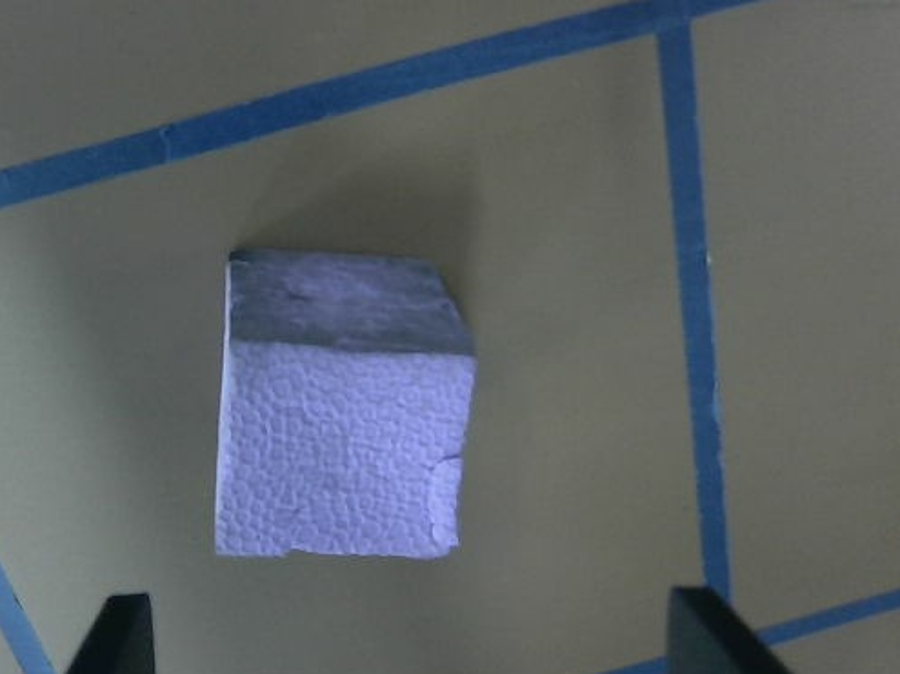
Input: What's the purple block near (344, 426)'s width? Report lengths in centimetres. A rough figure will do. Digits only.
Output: 6
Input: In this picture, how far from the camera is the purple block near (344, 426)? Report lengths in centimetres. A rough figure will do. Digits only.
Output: 19
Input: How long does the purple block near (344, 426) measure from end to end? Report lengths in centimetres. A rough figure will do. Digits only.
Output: 8
